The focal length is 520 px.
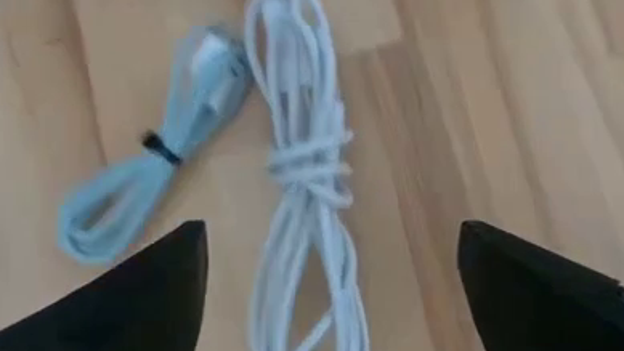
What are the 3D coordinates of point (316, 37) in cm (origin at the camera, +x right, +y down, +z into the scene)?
(0.2, -4.9, 18.5)

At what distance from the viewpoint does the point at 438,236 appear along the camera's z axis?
0.200 m

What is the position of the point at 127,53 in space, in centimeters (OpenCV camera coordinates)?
(-8.1, -5.3, 22.3)

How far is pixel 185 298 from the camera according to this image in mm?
87

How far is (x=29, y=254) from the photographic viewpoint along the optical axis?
8.70 inches

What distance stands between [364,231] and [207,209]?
64 mm

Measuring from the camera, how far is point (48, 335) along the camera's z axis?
60 millimetres

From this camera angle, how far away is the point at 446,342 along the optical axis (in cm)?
19.7

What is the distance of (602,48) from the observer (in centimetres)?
19.9

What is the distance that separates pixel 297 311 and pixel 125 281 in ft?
0.447

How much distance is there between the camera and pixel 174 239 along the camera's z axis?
0.093m

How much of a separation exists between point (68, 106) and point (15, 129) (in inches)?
1.07

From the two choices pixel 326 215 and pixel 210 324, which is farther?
pixel 210 324

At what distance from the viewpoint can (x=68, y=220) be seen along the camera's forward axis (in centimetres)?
20.3

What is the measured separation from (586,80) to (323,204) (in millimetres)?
110

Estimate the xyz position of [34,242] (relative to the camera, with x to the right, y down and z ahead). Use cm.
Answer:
(-12.0, 2.9, 22.1)

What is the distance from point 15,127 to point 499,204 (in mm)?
207

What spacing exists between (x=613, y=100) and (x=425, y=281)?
0.317 ft

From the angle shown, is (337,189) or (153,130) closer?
(337,189)

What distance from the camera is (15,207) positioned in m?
0.224
